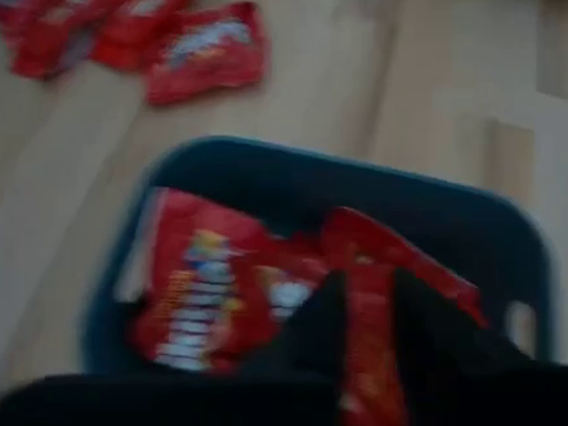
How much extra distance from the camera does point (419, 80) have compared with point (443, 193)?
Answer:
Depth difference is 10 centimeters.
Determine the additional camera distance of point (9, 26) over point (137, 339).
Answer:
Around 11 centimeters, I think.
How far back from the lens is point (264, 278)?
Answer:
It's 16 centimeters away.
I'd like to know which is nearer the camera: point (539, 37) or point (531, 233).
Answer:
Point (531, 233) is closer.
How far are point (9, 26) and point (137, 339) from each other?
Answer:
Estimated: 22 centimeters.
